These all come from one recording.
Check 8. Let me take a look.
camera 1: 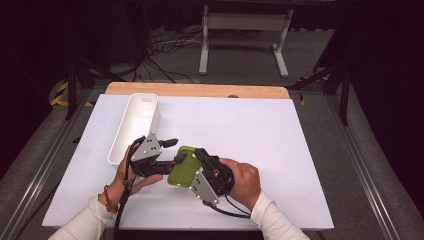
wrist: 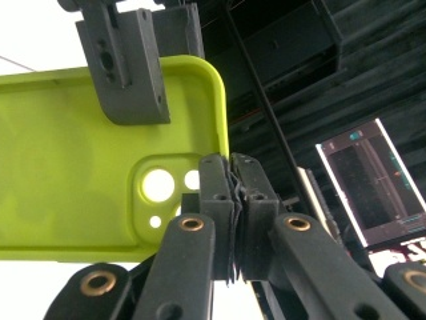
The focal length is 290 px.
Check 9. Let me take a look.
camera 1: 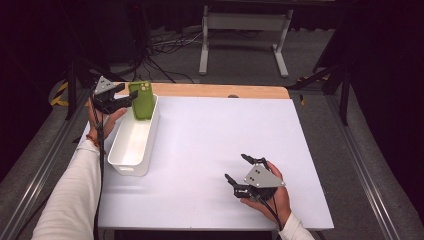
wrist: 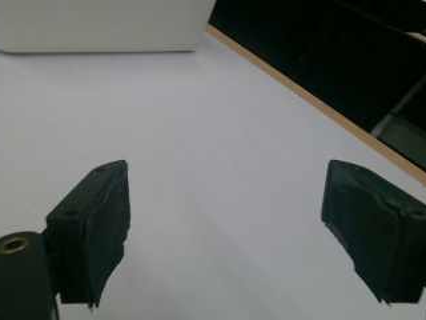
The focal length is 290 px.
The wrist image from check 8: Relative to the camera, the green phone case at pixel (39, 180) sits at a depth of ten centimetres.
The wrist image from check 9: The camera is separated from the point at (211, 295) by seventeen centimetres.
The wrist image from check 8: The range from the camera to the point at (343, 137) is one hundred sixty-three centimetres.
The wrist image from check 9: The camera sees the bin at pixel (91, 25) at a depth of twenty-nine centimetres.
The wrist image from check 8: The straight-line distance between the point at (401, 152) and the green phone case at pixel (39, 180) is two hundred fourteen centimetres.
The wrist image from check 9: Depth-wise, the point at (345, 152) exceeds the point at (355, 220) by twenty-seven centimetres.
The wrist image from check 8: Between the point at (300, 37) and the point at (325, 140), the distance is fifty-seven centimetres.
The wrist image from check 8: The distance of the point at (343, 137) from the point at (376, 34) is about eighty-eight centimetres.
